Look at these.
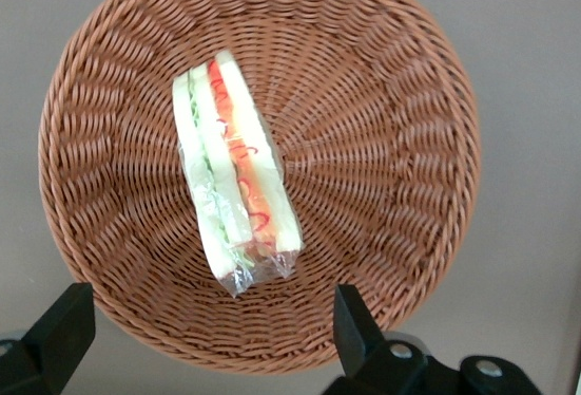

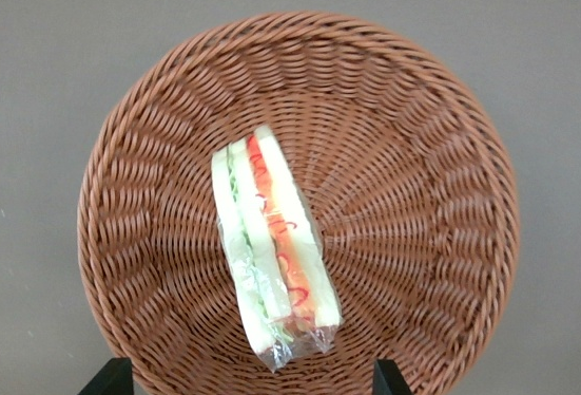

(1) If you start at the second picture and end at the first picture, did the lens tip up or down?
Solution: down
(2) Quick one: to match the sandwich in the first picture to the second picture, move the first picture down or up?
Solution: down
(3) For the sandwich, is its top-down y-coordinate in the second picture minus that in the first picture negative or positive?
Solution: positive
